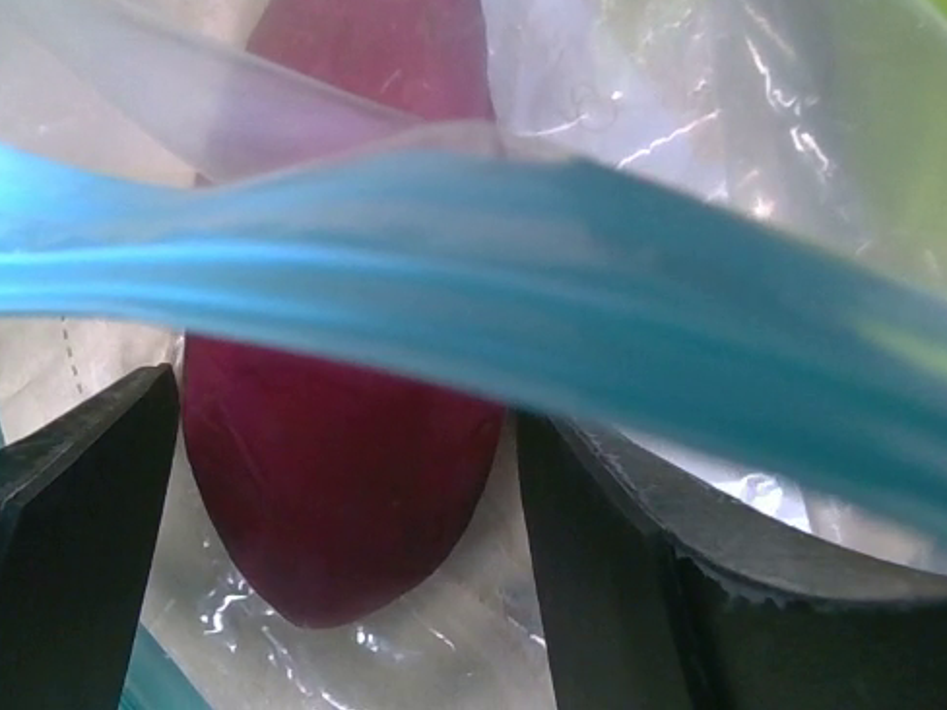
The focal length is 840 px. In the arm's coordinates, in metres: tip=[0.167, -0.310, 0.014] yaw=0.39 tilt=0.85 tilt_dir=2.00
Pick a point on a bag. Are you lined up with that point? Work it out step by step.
Bag: at (800, 144)
Spot straight below the gripper: (344, 388)
Offset right in the picture: about 0.078 m
Offset up in the picture: about 0.043 m
Picture right, in the arm's axes = (cos(yaw), sin(yaw)) = (cos(0.39), sin(0.39)) = (0.925, 0.380)
Picture up, in the arm's axes = (-sin(yaw), cos(yaw)) = (-0.380, 0.925)
Move = offset right * picture right + offset up * picture up = 0.078 * (0.925, 0.380) + 0.043 * (-0.380, 0.925) = (0.056, 0.069) m
Target = tip + move = (0.167, -0.310) + (0.056, 0.069) = (0.223, -0.241) m
Length of the move = sqrt(0.056^2 + 0.069^2) = 0.089 m
Lined up (within 0.02 m)? 0.089 >= 0.02, so no
